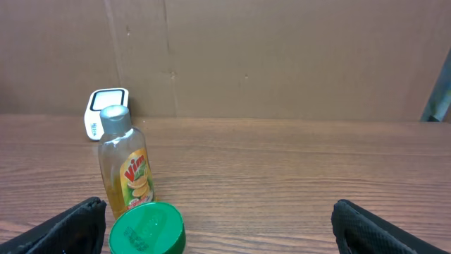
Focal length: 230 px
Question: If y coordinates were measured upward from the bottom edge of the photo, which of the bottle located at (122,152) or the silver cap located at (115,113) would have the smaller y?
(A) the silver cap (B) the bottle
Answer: B

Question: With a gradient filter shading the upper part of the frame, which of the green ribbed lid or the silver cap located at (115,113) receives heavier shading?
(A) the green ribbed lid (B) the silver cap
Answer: B

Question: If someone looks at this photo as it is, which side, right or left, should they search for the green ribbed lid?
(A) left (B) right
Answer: A

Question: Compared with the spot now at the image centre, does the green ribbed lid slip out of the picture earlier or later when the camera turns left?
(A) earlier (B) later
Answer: B

